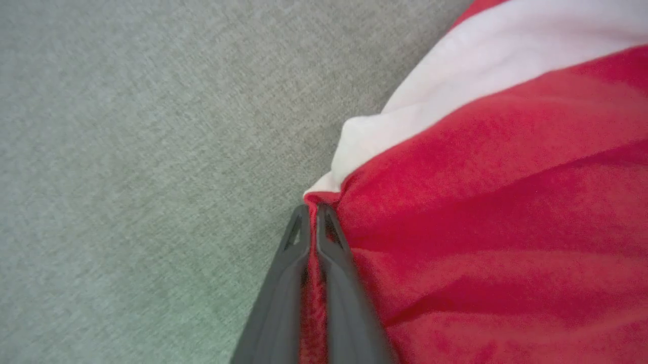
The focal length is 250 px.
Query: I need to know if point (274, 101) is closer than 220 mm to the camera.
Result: yes
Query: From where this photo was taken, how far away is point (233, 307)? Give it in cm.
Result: 9.6 cm
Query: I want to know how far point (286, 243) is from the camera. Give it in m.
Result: 0.083 m
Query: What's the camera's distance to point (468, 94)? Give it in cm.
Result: 8.8 cm
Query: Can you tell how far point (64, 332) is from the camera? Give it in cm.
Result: 9.2 cm
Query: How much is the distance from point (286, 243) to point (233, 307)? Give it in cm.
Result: 3.8 cm
